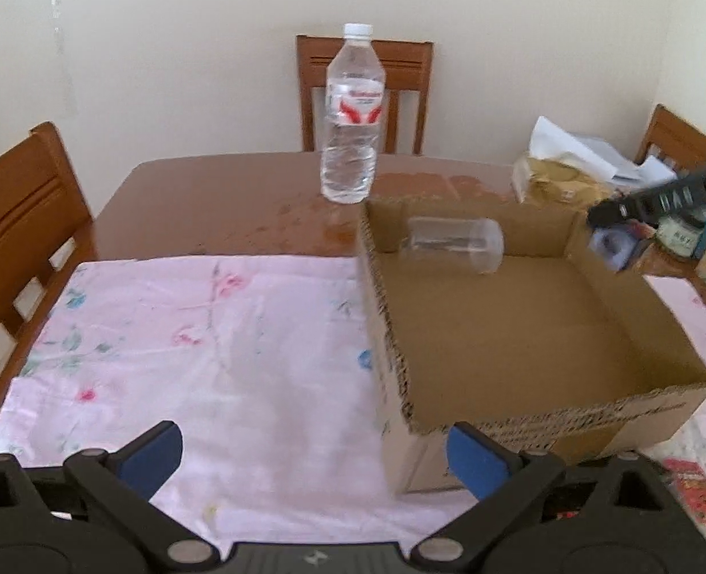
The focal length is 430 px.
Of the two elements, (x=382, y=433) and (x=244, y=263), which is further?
(x=244, y=263)

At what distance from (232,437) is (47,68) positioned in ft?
4.461

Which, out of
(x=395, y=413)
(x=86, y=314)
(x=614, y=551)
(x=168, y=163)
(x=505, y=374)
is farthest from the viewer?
(x=168, y=163)

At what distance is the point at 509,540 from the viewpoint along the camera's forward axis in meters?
0.057

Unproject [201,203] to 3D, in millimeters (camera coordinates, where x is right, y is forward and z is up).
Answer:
(-190, 510, 109)

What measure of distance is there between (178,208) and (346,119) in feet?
0.763

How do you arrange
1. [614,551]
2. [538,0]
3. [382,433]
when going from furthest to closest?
[538,0], [382,433], [614,551]

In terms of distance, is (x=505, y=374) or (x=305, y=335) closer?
(x=505, y=374)

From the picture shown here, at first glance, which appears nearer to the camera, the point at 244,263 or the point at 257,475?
the point at 257,475

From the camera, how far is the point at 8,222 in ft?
1.203

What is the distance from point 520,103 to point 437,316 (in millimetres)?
1202

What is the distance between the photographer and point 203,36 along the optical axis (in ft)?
3.311

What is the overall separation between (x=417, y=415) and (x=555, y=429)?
97 millimetres

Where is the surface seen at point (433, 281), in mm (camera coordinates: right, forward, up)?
(74, 388, 6)

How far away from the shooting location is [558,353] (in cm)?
32.9

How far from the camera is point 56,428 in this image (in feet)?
0.792

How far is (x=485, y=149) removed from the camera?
1342mm

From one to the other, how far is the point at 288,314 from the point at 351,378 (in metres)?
0.082

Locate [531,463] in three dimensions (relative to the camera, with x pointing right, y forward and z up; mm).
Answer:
(44, 89, -41)

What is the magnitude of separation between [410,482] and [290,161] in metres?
0.512

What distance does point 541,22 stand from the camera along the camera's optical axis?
106.8 cm

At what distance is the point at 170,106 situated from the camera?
1121 millimetres

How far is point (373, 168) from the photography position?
512 millimetres
